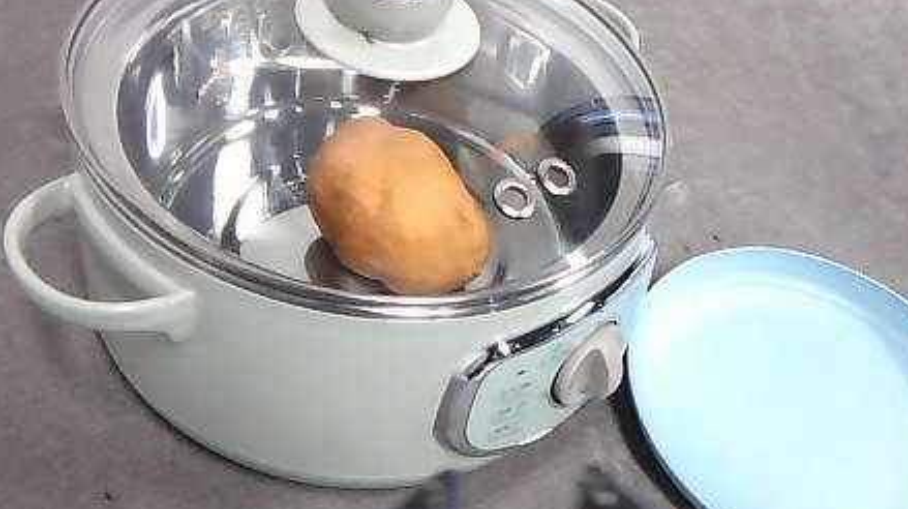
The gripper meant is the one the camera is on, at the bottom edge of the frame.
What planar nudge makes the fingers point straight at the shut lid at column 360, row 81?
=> Left 2.4 inches and up 1.1 inches.
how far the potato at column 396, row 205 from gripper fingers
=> 10.7 inches.
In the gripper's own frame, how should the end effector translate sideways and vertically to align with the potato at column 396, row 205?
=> Left 2.0 inches and down 1.0 inches.
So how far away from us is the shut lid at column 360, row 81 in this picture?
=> 14.1 inches.
